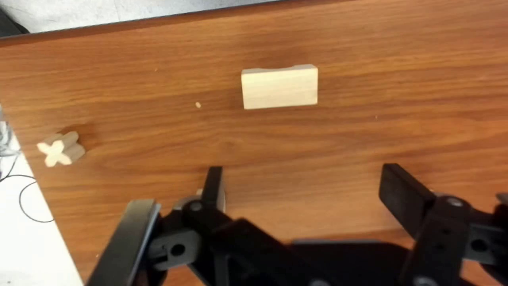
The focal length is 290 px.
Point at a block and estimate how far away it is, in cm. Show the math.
Position in the image: (60, 147)
Edge pixels: (54, 134), (67, 164)
Span in the image = sqrt((67 - 54)^2 + (164 - 134)^2) = 33 px
Physical span ≈ 3.2 cm
Distance from the camera = focal length * physical span / span in the image = 290 * 3.2 / 33 = 28.1 cm
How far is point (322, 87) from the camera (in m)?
0.274
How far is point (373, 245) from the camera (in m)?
0.093
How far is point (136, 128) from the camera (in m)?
0.287
